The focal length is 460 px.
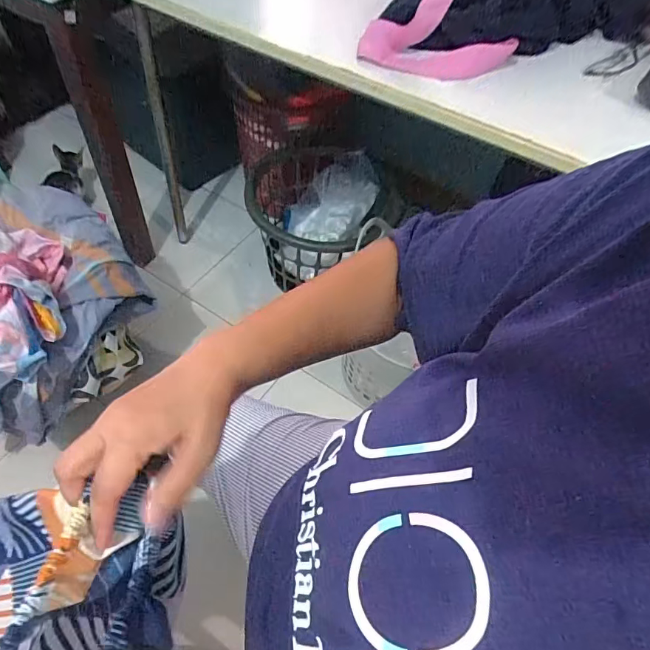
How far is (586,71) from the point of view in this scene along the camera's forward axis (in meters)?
0.788

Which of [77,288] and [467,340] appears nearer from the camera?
[467,340]

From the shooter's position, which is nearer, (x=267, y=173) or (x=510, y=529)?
(x=510, y=529)

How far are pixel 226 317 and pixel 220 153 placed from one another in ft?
1.597

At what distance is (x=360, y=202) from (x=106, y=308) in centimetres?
75.5

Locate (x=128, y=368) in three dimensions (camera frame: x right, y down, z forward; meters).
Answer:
(-0.423, 0.093, 0.922)

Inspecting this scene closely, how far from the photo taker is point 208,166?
1.460 metres

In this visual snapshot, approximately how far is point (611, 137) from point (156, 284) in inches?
40.00

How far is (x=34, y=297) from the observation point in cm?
73.6

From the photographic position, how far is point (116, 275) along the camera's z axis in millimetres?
894

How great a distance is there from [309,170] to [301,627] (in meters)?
1.203

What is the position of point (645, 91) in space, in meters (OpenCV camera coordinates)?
(0.429, -0.310, 0.752)

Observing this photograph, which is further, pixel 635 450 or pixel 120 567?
pixel 120 567

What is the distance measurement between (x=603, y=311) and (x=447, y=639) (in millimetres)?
155

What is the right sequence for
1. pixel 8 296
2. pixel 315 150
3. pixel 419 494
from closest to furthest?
pixel 419 494, pixel 8 296, pixel 315 150

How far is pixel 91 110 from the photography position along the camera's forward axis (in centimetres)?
115.3

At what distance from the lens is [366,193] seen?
1.333m

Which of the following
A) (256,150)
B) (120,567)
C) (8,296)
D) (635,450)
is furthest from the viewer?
(256,150)

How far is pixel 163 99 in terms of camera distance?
113.7cm

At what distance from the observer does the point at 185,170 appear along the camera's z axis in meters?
1.434

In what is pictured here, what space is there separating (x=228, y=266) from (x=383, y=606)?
1.297 m

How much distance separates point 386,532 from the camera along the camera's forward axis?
0.233m

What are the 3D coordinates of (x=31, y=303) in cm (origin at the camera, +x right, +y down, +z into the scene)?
(-50.6, -3.7, 73.3)
